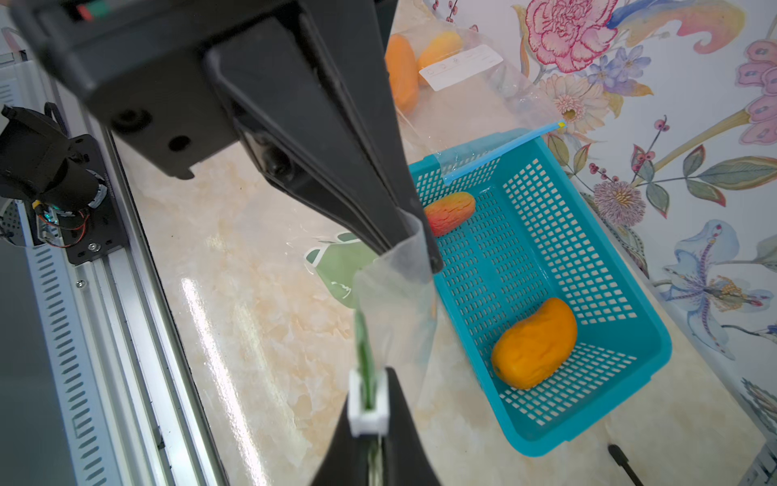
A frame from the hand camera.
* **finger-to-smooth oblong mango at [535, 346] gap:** 35.6 centimeters.
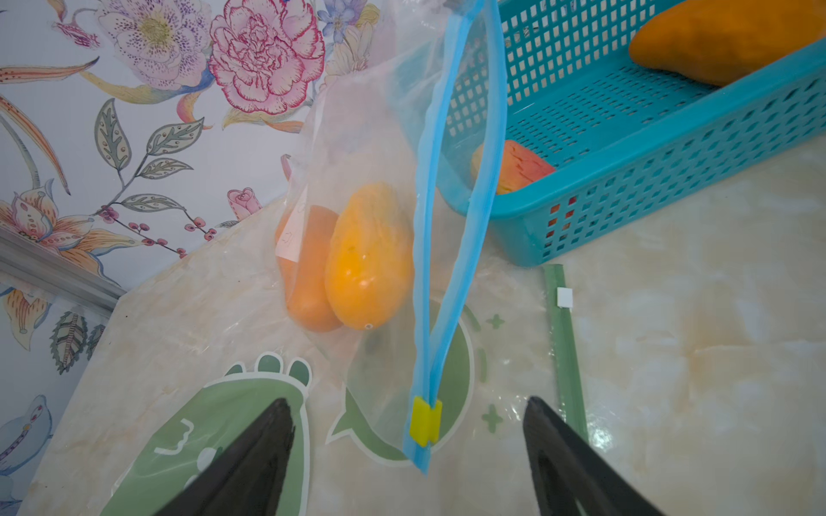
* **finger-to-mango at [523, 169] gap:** 17.6 centimeters.
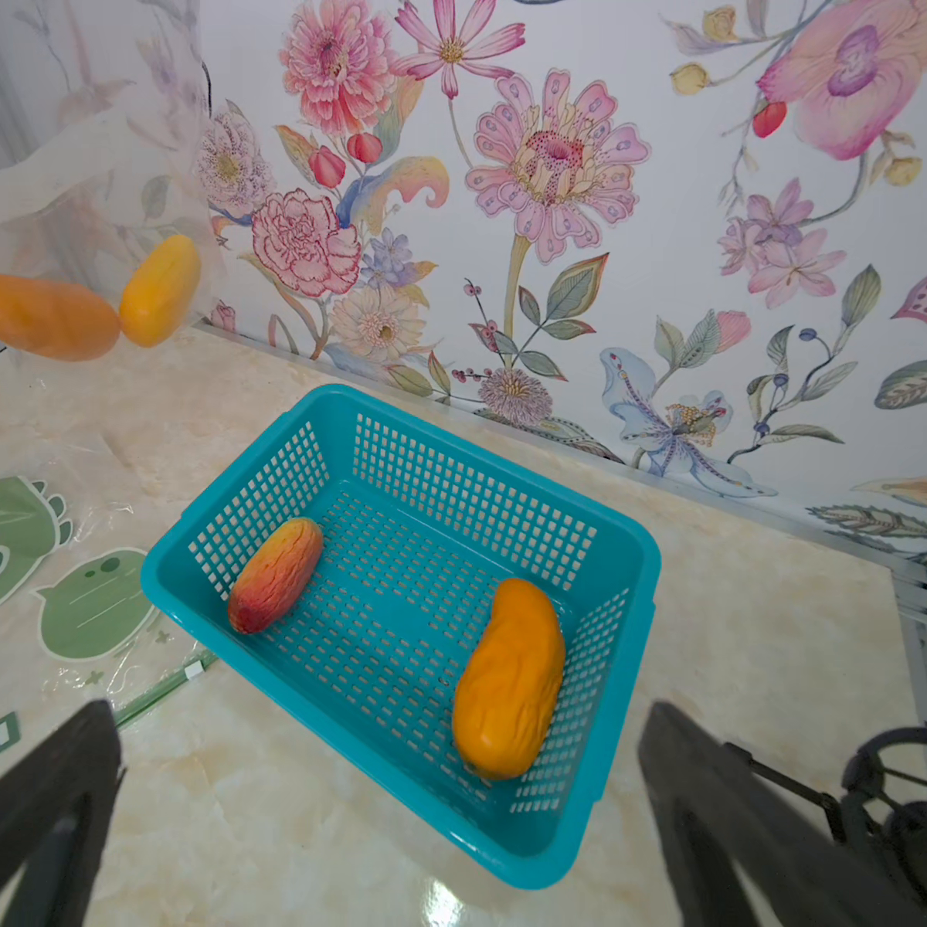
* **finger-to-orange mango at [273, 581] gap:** 38.1 centimeters.
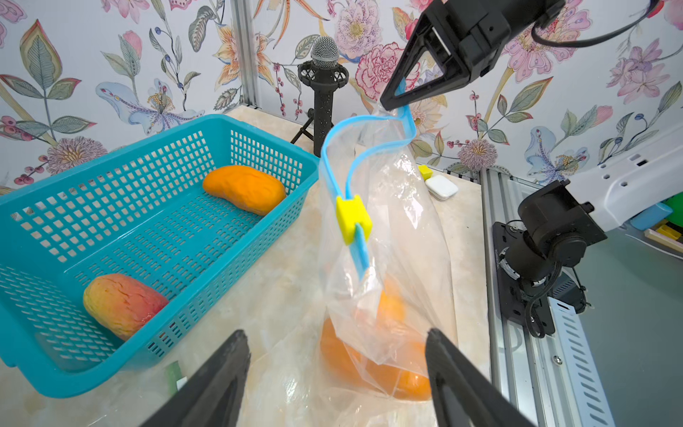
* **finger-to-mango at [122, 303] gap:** 27.8 centimeters.
